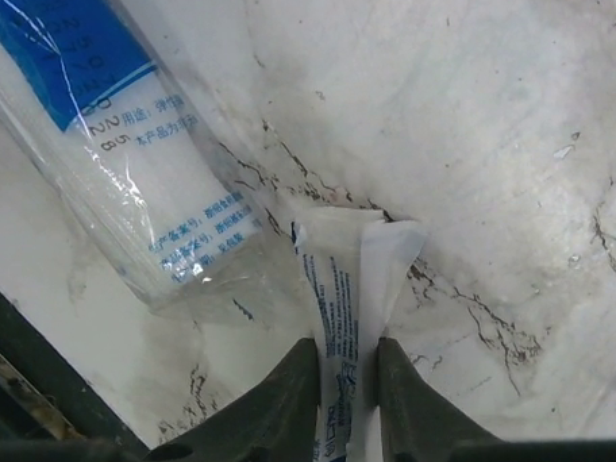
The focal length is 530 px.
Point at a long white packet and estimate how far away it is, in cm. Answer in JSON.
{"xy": [26, 20], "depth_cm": 9.6}
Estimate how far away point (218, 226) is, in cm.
11.3
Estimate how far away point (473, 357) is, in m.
0.154
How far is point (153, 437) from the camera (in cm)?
16.2
